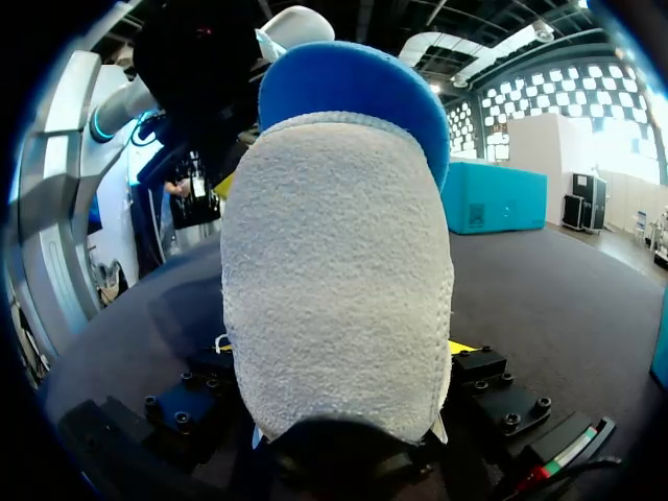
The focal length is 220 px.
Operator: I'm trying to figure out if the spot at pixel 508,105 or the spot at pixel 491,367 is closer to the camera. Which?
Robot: spot at pixel 491,367
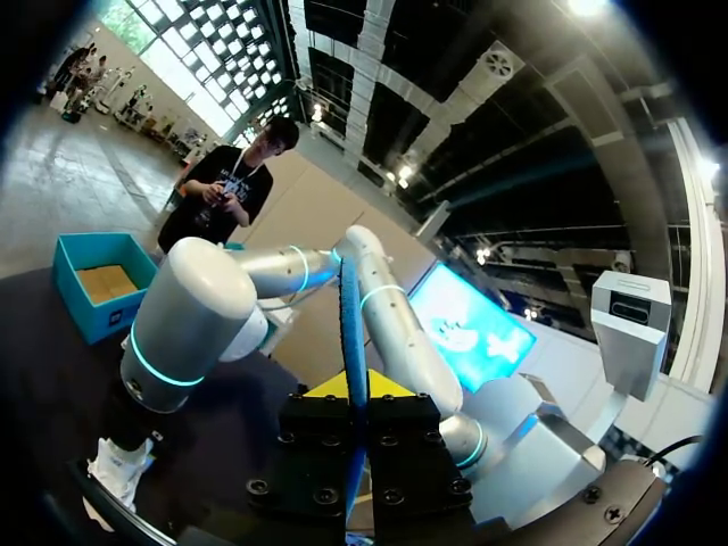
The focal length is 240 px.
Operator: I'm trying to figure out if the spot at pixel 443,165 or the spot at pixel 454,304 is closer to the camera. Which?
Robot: spot at pixel 454,304
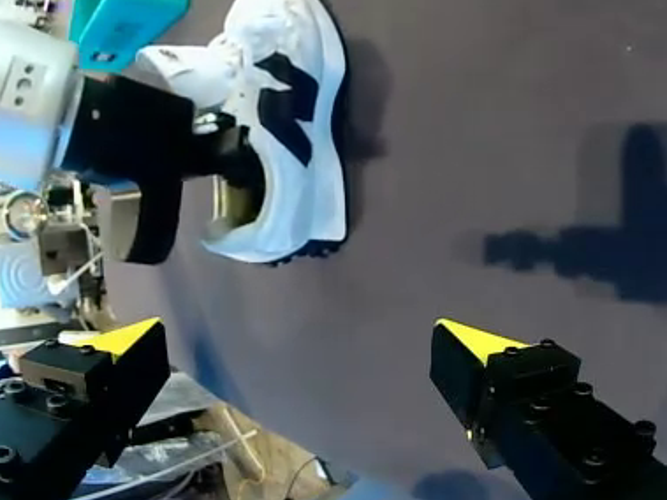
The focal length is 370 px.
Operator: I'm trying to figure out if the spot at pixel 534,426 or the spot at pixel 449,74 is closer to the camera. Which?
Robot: spot at pixel 534,426
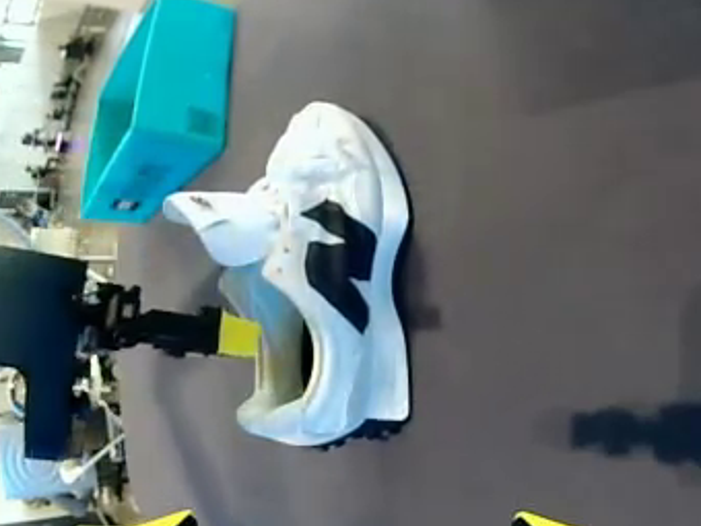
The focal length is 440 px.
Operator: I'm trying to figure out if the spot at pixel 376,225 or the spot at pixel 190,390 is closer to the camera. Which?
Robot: spot at pixel 376,225
